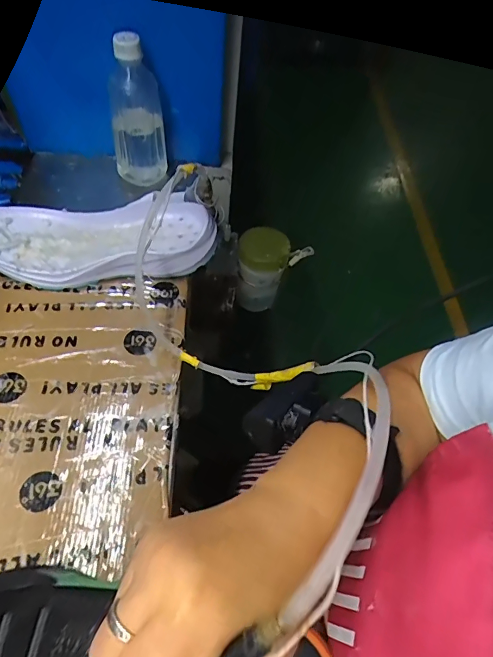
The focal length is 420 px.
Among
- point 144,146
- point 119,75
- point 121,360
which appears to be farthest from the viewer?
point 144,146

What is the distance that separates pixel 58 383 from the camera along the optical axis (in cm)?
42.0

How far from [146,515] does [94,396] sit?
0.415 feet

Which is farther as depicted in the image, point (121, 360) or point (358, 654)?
point (121, 360)

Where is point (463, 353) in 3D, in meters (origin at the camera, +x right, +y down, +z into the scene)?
(0.149, 0.017, 0.289)

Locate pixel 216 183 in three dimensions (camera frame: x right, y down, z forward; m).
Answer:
(-0.048, -0.230, 0.668)

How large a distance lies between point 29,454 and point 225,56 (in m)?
0.510

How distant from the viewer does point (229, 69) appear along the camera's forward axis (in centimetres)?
55.2

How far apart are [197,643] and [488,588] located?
123mm

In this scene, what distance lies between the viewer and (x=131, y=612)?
0.162m

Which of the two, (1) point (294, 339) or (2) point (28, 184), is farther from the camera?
(1) point (294, 339)

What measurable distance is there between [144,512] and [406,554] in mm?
226

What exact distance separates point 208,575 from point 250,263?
48.9cm

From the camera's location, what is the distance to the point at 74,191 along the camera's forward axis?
1.884ft

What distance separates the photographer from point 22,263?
0.463m

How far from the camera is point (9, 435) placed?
38.7 centimetres

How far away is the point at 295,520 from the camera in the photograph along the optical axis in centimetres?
19.8

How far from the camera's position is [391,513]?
0.842 feet

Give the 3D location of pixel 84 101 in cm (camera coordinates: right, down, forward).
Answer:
(-21.1, -29.5, 54.5)

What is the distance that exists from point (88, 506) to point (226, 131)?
1.744 feet

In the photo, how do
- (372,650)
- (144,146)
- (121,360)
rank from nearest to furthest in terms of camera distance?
(372,650), (121,360), (144,146)

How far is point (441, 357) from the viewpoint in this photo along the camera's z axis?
0.304m
